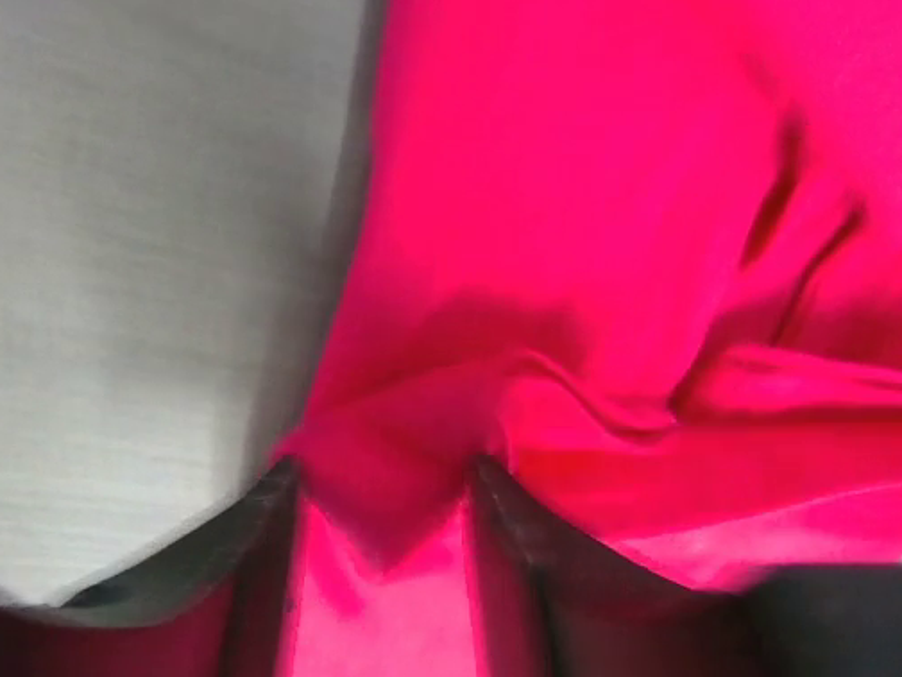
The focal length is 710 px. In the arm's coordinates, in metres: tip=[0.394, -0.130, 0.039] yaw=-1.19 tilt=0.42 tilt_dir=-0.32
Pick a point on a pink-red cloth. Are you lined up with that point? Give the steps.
Pink-red cloth: at (664, 274)
Going straight down, the gripper lands at: (390, 458)
Gap right in the image ≈ 0.068 m
Gap up in the image ≈ 0.029 m
Image right, in the arm's axes = (cos(yaw), sin(yaw)) = (cos(-1.19), sin(-1.19)) = (0.372, -0.928)
Image up, in the arm's axes = (-sin(yaw), cos(yaw)) = (0.928, 0.372)
Move = gap right × image right + gap up × image up = 0.068 × (0.372, -0.928) + 0.029 × (0.928, 0.372) = (0.052, -0.052) m
Goal = tip + move = (0.394, -0.130) + (0.052, -0.052) = (0.446, -0.182) m
Length of the move = √(0.052² + (-0.052)²) = 0.074 m
Lined up (within 0.02 m)? 0.074 ≥ 0.02, so no
